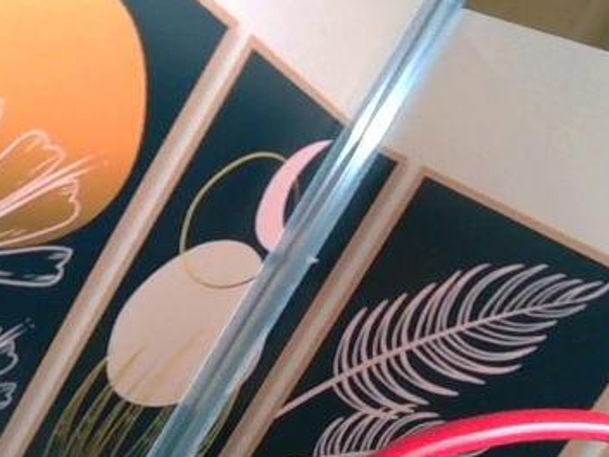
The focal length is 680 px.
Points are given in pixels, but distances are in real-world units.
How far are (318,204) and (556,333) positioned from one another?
0.335m

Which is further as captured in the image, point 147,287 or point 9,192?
point 147,287

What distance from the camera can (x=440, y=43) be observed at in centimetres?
90.8

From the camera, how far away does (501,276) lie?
79.2cm

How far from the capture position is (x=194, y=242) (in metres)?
0.809

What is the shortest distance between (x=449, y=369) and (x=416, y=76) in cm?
37.5

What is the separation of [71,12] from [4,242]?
0.707 ft

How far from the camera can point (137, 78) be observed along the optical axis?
654mm

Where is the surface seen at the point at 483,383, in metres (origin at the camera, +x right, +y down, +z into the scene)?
(0.201, 0.174, 0.767)

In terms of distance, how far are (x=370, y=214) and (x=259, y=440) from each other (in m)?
0.333

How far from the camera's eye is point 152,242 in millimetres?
761

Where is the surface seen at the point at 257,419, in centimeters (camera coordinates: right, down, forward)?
(-6.3, 25.9, 90.1)

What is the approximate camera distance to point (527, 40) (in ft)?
2.797

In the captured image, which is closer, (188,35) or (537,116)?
(188,35)

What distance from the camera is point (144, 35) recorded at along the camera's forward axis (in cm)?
64.0

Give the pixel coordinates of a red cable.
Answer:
(514, 437)

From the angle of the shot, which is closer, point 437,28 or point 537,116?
point 537,116

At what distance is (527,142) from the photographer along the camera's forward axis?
2.687ft
